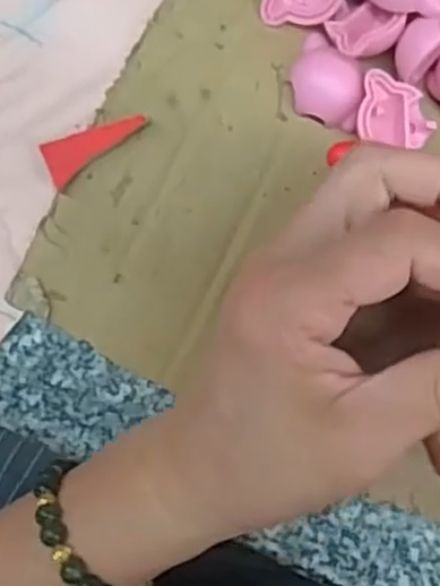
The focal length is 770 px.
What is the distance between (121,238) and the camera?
289mm

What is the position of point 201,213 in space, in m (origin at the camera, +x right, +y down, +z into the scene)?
(-0.006, -0.030, 0.289)

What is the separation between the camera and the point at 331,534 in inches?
11.43

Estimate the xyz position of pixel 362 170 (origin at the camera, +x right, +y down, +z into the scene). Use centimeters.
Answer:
(4.1, -3.6, 22.2)

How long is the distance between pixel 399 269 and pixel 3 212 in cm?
15.6

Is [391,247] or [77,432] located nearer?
[391,247]

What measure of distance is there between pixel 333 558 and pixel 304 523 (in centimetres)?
1.7

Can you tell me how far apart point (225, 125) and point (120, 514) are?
0.467 ft

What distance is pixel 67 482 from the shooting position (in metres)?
0.266

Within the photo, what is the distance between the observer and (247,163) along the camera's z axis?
288 mm

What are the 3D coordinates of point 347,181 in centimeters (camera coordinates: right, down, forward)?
(3.7, -3.2, 22.2)

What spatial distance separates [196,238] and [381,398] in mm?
106

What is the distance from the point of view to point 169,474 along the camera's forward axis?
0.243 meters

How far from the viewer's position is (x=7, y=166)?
292 millimetres

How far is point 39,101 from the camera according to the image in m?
0.293

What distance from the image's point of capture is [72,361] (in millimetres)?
292

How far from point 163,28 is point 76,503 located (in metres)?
0.172

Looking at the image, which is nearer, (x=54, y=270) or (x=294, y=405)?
(x=294, y=405)

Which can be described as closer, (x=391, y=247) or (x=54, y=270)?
(x=391, y=247)

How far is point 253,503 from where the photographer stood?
0.226m

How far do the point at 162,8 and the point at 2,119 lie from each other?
72 mm
